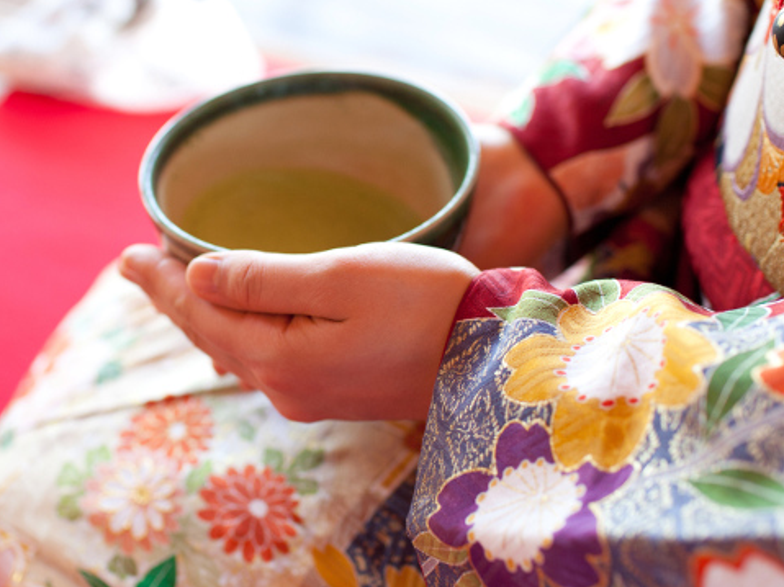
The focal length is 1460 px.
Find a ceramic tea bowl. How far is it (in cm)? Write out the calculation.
Location: (310, 167)
Opposite edges: (139, 180), (477, 154)
Span in pixels = sqrt((477 - 139)**2 + (180 - 154)**2) = 339 px
Physical span ~ 12.3 cm
Depth = focal length * physical span / span in pixels = 1460 * 12.3 / 339 = 53.0 cm
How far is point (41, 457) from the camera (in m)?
0.51
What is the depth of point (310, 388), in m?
0.46
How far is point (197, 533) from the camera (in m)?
0.48
